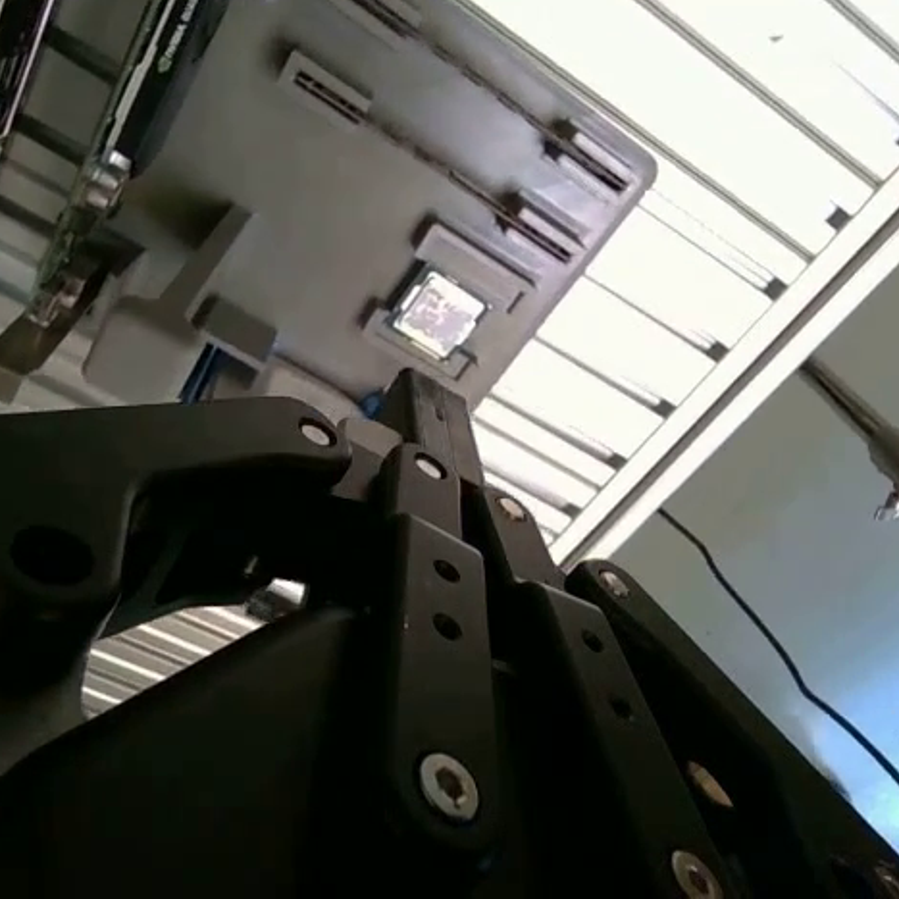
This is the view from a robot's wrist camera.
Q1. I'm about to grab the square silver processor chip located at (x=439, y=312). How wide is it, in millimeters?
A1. 35 mm

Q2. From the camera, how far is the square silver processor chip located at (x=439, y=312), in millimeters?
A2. 352 mm

